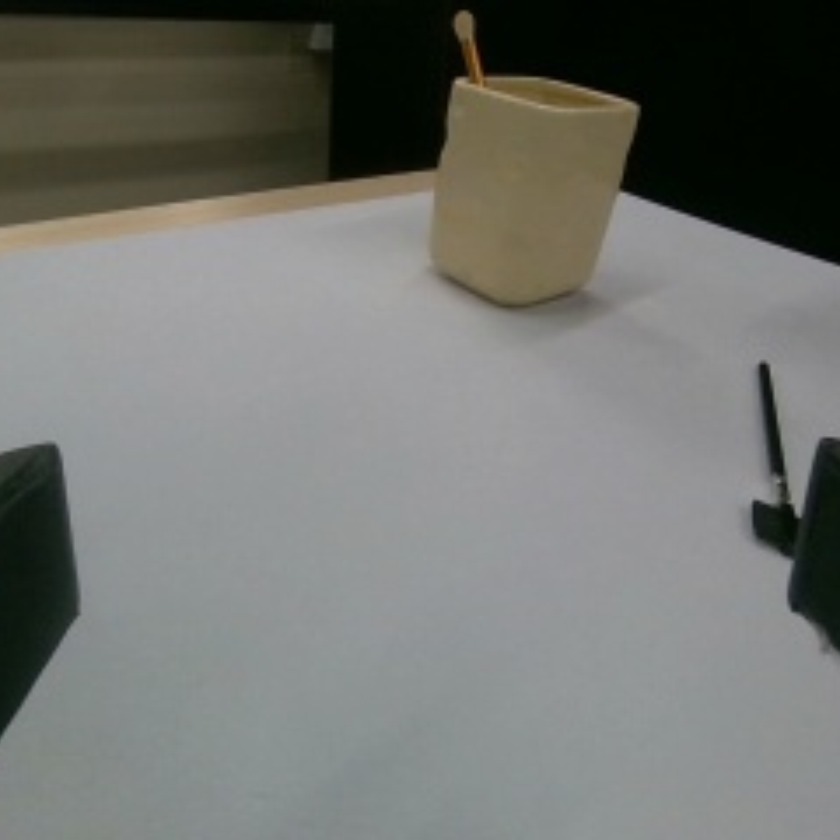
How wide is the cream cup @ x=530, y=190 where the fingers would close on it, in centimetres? About 9.8 centimetres
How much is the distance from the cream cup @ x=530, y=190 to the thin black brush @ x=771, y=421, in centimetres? About 16.3 centimetres
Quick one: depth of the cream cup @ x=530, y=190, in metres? About 0.391 metres
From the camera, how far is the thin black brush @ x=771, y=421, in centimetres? About 34.7 centimetres
